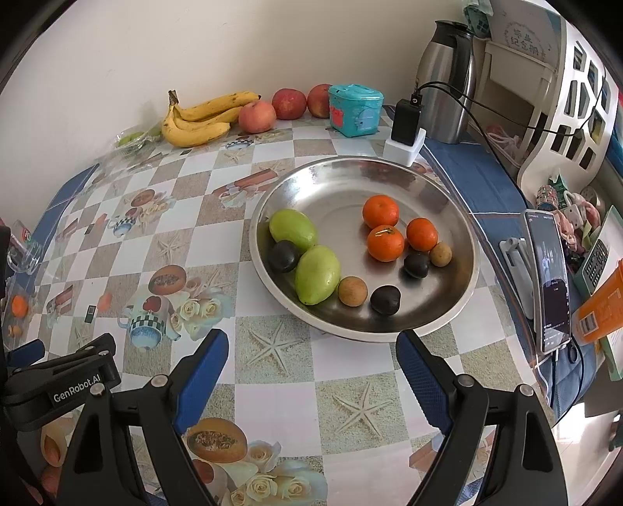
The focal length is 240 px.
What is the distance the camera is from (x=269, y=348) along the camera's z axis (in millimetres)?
191

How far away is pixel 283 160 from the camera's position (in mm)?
335

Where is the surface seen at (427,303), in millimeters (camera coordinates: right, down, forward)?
(109, 33, 203)

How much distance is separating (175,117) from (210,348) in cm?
53.7

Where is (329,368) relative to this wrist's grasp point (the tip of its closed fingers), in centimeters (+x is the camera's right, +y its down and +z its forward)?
(1.4, 4.4, 5.1)

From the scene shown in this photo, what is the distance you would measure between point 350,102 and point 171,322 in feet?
1.29

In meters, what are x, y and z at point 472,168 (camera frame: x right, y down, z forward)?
(0.295, -0.181, 0.334)

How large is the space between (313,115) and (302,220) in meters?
0.35

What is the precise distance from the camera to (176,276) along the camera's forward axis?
23.3 cm

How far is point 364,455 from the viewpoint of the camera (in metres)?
0.13

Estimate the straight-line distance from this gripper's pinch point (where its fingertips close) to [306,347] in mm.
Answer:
68

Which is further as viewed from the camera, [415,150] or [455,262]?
[415,150]

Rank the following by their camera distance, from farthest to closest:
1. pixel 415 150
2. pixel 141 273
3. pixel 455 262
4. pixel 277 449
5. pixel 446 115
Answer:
1. pixel 446 115
2. pixel 415 150
3. pixel 141 273
4. pixel 455 262
5. pixel 277 449

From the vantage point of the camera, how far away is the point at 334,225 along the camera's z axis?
0.855 feet

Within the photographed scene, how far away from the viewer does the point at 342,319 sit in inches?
7.82

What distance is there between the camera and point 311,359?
0.606 ft

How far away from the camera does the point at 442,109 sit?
341mm

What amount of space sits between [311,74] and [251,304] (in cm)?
51.3

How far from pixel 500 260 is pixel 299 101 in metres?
0.45

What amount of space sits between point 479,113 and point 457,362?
2.111 feet

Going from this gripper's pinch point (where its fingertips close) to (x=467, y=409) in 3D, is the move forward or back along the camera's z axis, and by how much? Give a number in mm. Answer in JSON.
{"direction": "back", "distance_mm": 76}

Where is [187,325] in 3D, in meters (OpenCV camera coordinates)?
(-0.117, 0.055, 0.202)

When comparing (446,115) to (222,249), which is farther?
(446,115)

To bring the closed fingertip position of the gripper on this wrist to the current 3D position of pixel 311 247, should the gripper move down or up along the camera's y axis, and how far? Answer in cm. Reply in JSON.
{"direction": "up", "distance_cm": 5.6}

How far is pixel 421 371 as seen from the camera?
0.08 m

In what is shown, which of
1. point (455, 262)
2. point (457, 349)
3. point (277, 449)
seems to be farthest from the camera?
point (455, 262)
